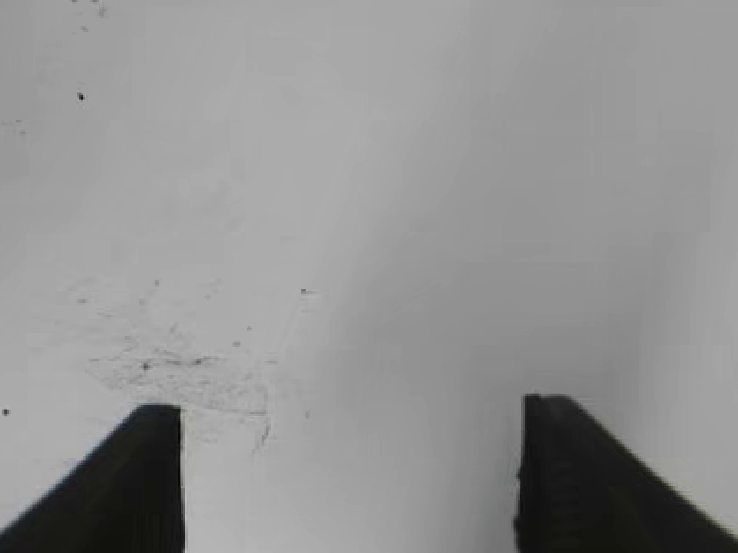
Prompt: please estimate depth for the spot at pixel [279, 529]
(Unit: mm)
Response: 374 mm or so.

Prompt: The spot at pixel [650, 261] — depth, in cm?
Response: Close to 40.8 cm.

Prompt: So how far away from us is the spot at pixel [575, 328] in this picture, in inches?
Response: It's about 15.7 in away.

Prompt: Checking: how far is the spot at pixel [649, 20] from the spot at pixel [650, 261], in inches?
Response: Around 4.9 in.

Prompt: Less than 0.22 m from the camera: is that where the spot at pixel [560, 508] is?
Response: yes

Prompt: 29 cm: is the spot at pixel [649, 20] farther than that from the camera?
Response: yes

